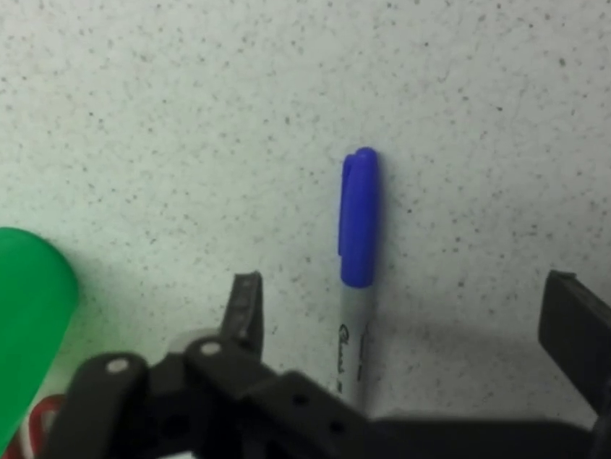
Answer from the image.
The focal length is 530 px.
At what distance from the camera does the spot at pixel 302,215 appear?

roughly 202 mm

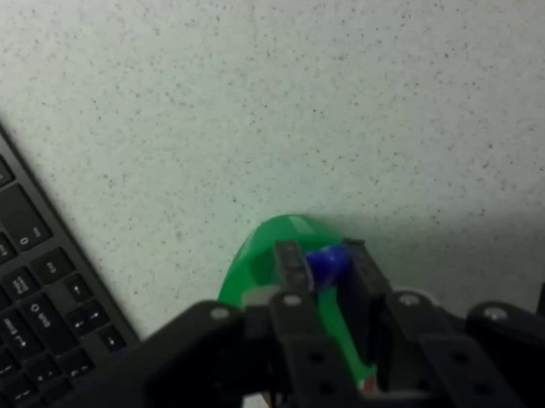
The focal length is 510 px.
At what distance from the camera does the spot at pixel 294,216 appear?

roughly 286 mm

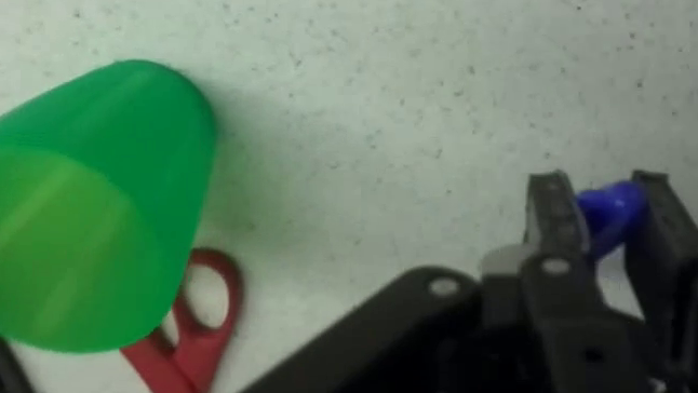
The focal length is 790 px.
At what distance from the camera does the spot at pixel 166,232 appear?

roughly 244 mm

